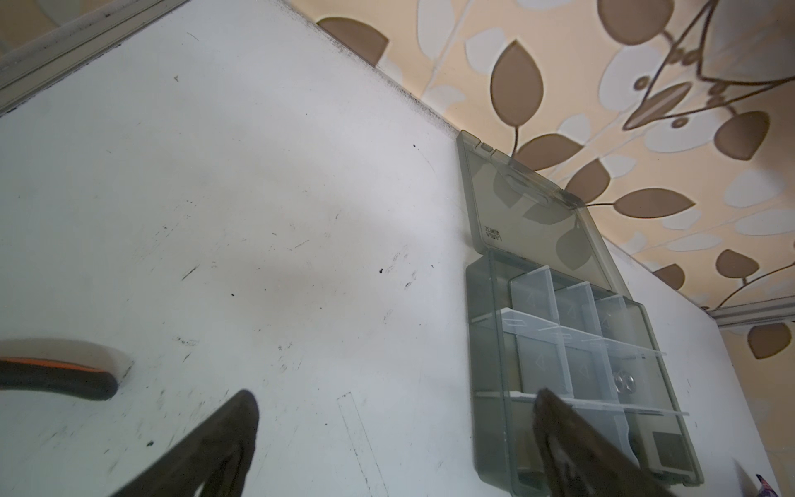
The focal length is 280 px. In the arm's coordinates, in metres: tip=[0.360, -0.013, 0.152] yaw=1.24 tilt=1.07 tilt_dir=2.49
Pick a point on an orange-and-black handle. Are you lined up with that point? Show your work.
Orange-and-black handle: pixel (75, 385)
Spot straight below the gripper: (302, 411)
Offset right in the image ~ -0.121 m
Offset up in the image ~ 0.011 m
Image right, in the arm's axes = (cos(yaw), sin(yaw)) = (cos(1.24), sin(1.24)) = (0.325, 0.946)
Image up, in the arm's axes = (-sin(yaw), cos(yaw)) = (-0.946, 0.325)
Move = offset right * image right + offset up * image up = -0.121 * (0.325, 0.946) + 0.011 * (-0.946, 0.325) = (-0.050, -0.111) m
New position = tip + move = (0.360, -0.013) + (-0.050, -0.111) = (0.310, -0.124) m
Distance to move = sqrt((-0.050)**2 + (-0.111)**2) = 0.122 m
Lined up (within 0.02 m)? 0.122 >= 0.02, so no
